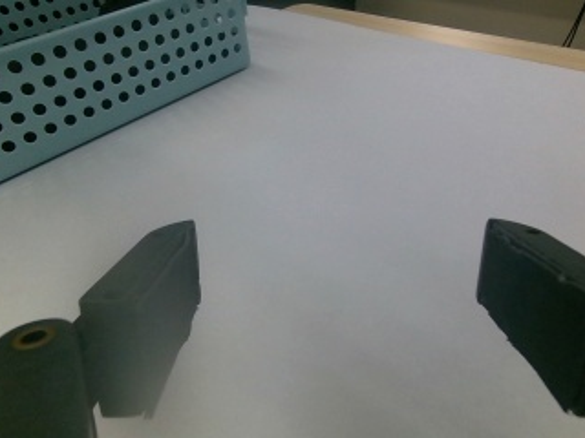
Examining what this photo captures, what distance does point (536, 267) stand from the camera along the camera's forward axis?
3.03 inches

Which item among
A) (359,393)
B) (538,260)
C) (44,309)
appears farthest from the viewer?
(44,309)

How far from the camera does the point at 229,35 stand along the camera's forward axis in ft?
1.190

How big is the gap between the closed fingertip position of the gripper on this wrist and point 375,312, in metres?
0.082

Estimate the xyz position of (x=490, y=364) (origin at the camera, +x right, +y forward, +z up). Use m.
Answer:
(0.080, 0.157, -0.059)

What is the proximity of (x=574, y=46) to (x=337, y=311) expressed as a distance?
1400mm

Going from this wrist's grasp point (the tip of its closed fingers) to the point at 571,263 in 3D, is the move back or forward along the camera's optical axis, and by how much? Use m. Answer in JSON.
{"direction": "back", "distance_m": 0.038}

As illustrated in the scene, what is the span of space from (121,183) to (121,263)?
218 mm

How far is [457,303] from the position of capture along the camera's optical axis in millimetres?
179

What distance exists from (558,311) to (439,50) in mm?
369

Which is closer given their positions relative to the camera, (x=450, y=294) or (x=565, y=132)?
(x=450, y=294)

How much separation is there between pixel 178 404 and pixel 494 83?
0.327 metres

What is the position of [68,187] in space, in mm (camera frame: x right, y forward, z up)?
(-156, 279, 22)

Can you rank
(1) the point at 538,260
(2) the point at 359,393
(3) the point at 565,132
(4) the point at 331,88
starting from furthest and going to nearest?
1. (4) the point at 331,88
2. (3) the point at 565,132
3. (2) the point at 359,393
4. (1) the point at 538,260

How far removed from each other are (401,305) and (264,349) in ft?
0.214

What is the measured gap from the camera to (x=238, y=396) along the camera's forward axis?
0.160m

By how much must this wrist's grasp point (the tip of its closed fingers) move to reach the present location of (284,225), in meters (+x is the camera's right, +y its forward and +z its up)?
(-0.016, 0.117, 0.003)

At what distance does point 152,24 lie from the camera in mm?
313

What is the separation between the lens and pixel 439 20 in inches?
54.64

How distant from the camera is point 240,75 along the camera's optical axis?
0.384m

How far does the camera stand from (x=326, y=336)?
0.175 m

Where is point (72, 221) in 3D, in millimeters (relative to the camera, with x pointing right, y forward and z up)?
(-138, 252, -2)

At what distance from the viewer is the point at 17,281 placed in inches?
8.62

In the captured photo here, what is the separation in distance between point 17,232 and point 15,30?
287mm

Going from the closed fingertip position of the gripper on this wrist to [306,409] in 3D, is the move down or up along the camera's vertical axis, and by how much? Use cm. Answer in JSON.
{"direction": "down", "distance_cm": 6.8}

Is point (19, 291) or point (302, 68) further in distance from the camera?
point (302, 68)

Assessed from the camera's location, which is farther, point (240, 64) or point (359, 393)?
point (240, 64)
